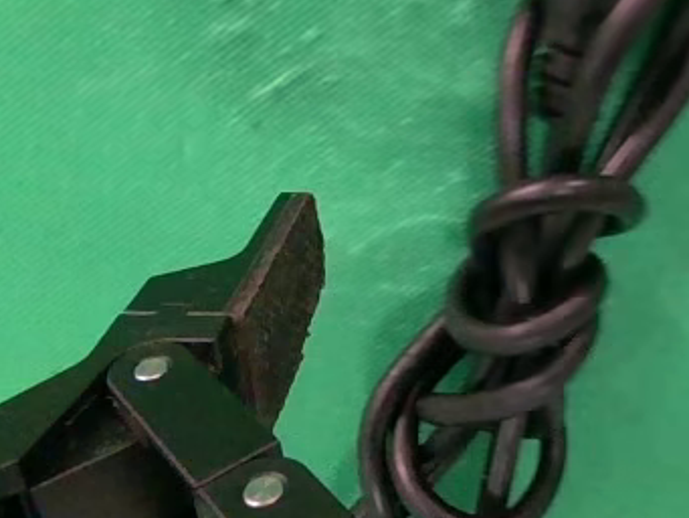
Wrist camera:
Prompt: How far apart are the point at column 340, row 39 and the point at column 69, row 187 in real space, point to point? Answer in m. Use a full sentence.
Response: Measured point to point, the point at column 340, row 39 and the point at column 69, row 187 are 0.070 m apart.

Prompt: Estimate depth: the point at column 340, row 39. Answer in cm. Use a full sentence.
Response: Looking through the camera, the point at column 340, row 39 is about 18.4 cm away.

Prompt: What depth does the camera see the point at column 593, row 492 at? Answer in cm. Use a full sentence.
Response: The camera is separated from the point at column 593, row 492 by 21.1 cm.

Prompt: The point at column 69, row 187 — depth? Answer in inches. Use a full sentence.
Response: From the lens, the point at column 69, row 187 is about 8.3 in away.

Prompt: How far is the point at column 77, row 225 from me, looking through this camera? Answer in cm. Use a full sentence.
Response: The distance between the lens and the point at column 77, row 225 is 21.3 cm.

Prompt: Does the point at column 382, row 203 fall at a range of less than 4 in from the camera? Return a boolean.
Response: False

